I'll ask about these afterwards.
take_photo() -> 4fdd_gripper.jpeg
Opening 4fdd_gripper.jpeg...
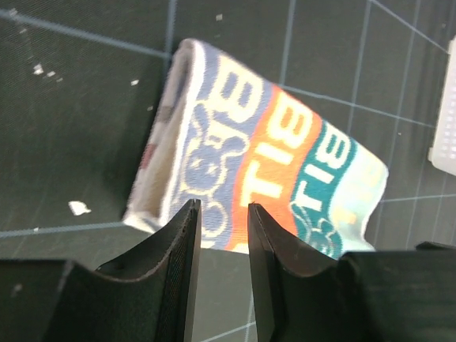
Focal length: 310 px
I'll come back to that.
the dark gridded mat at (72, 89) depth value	16.7 cm
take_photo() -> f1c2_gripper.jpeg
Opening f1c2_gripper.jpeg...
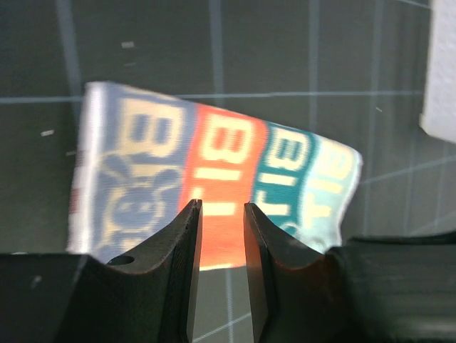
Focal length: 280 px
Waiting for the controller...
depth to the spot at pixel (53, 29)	16.5 cm
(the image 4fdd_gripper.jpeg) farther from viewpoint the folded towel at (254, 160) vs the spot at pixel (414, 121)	the spot at pixel (414, 121)
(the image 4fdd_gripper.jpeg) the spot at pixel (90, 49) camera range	16.9 cm
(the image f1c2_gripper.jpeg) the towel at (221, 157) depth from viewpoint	21.3 cm
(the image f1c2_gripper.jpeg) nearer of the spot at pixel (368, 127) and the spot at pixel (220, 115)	the spot at pixel (220, 115)
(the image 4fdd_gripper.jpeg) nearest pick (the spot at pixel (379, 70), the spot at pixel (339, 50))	the spot at pixel (339, 50)
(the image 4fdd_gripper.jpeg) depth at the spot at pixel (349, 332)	3.6 cm
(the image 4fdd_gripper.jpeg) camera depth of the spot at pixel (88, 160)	17.8 cm
